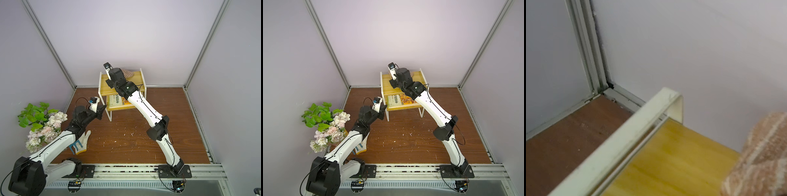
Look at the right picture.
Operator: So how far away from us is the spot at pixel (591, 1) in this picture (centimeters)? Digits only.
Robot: 59.5
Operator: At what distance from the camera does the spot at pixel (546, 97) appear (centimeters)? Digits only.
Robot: 63.8
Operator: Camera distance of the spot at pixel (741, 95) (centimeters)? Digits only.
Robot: 43.3
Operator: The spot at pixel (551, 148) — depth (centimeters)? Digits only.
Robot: 59.1
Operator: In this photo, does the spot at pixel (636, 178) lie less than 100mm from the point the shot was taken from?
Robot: No.
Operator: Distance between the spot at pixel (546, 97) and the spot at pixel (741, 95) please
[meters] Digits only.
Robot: 0.419
